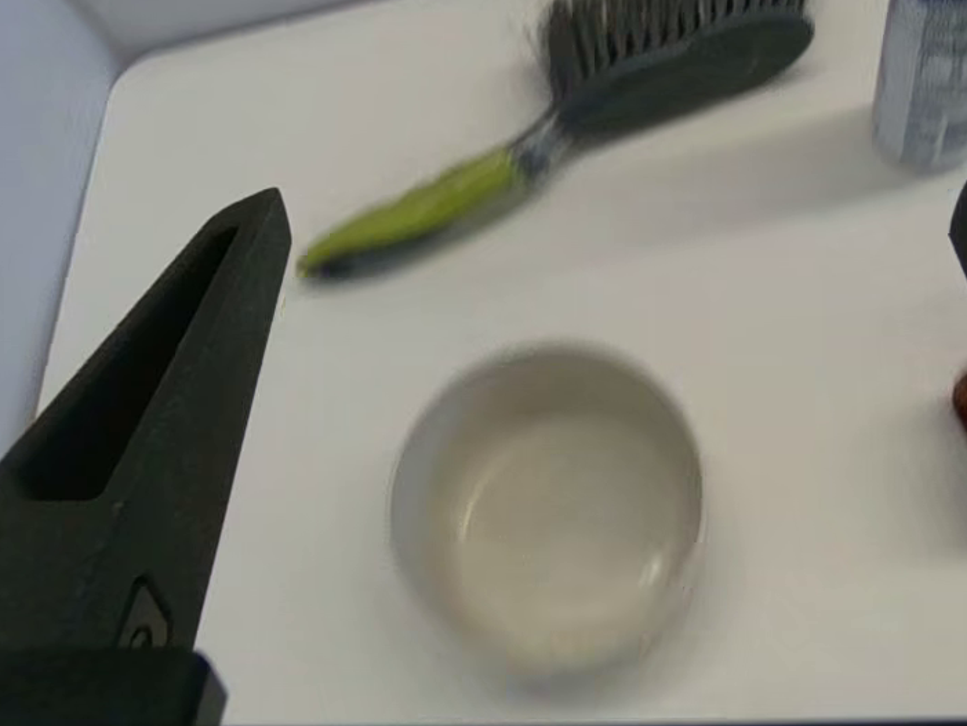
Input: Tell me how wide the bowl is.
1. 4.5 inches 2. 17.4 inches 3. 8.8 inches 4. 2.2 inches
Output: 1
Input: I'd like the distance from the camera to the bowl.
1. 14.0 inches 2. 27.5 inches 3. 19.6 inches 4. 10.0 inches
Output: 1
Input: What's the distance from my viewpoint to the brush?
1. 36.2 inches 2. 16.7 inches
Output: 2
